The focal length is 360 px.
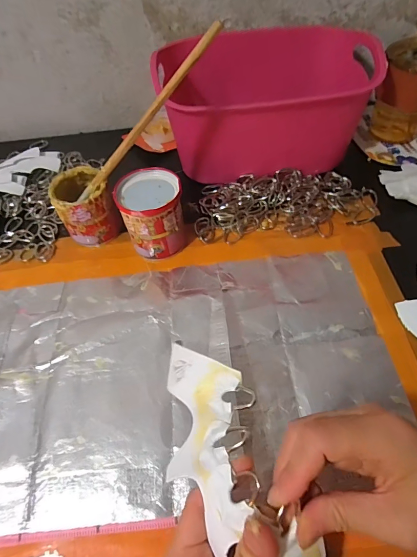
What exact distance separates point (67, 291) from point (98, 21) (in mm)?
369

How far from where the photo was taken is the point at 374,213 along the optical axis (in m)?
0.43

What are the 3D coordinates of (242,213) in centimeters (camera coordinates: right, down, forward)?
(4.1, -7.9, 43.4)

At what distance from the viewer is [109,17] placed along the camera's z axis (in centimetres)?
47.5

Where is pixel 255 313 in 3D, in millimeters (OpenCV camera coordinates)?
(48, 35, 361)

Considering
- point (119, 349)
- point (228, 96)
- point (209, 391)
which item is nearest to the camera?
point (209, 391)

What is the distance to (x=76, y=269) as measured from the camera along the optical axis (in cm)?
40.9

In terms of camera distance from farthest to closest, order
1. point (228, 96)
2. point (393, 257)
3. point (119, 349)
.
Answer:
1. point (228, 96)
2. point (393, 257)
3. point (119, 349)

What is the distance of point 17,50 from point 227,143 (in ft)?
1.10

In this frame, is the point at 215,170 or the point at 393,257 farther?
the point at 215,170

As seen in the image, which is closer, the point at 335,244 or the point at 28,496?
the point at 28,496

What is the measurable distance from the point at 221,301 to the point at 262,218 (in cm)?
13.1

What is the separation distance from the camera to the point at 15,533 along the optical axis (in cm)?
26.1

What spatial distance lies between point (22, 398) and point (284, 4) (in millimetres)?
562

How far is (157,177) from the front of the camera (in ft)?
1.27

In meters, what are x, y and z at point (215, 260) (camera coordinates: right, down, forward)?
(0.008, -0.020, 0.405)

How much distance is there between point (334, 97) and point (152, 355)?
350 mm

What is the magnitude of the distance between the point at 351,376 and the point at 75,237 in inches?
13.21

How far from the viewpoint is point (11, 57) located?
502mm

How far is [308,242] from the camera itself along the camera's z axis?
1.365ft

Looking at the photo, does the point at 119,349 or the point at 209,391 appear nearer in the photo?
the point at 209,391

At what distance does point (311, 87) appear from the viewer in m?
0.51

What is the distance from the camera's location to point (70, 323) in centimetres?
36.3
